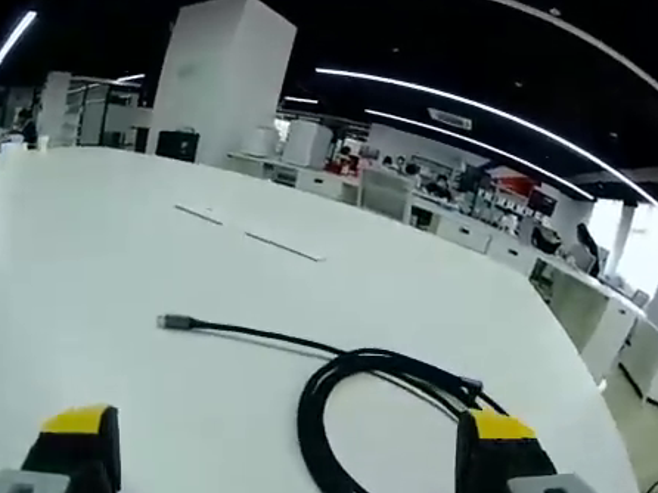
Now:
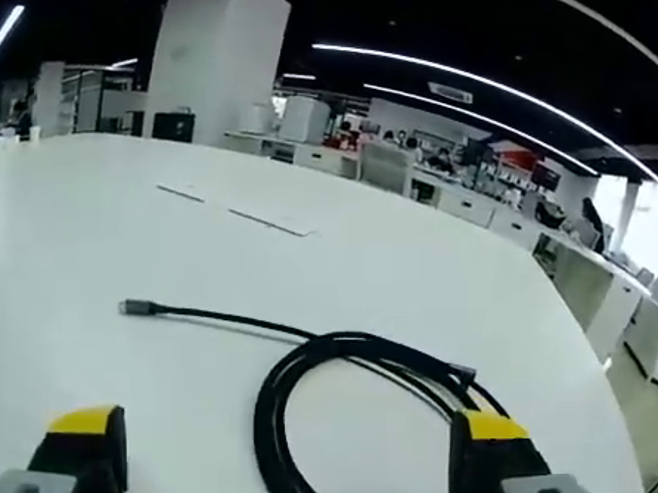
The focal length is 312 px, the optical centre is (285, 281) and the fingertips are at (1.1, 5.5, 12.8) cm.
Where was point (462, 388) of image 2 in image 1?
[471, 398]
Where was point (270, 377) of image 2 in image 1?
[308, 386]
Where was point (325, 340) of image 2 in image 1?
[352, 355]
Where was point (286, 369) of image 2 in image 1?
[322, 380]
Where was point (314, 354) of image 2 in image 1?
[343, 368]
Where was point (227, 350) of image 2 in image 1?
[260, 364]
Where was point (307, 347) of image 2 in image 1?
[337, 362]
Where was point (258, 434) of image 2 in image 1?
[303, 435]
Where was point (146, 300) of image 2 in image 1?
[186, 315]
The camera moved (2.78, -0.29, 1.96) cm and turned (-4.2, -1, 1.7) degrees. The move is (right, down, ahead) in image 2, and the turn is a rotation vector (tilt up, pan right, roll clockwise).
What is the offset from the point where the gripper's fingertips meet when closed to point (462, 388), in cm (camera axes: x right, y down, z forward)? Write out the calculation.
Same point in image 1: (471, 398)
Lens distortion: too large to triangulate
Estimated depth ≈ 18.1 cm
Right of the camera ≈ 12.2 cm
Down from the camera ≈ 7.4 cm
Offset = (right, down, depth) - fingertips = (12.2, 7.4, 18.1) - (1.1, 5.5, 12.8) = (11.1, 1.9, 5.3) cm
Between the fingers? no
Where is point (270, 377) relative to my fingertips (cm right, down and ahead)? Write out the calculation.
Same point in image 1: (308, 386)
Lens distortion: small
Corrected for the turn = (308, 386) rotated by (4.2, 1, -1.7) degrees = (316, 360)
Shift in x = 316 - 270 = 46 px
Pixels from centre = 316 - 285 = 31 px
Depth = (focal length × move right - pixels from centre × move ahead) / shift = (312 × 2.78 - 31 × 1.96) / 46 = (867.36 - 60.76) / 46 = 806.6 / 46 = 17.5 cm
Right of the camera ≈ -0.9 cm
Down from the camera ≈ 5.6 cm
Offset = (right, down, depth) - fingertips = (-0.9, 5.6, 17.5) - (1.1, 5.5, 12.8) = (-2.0, 0.1, 4.7) cm
Between the fingers? no
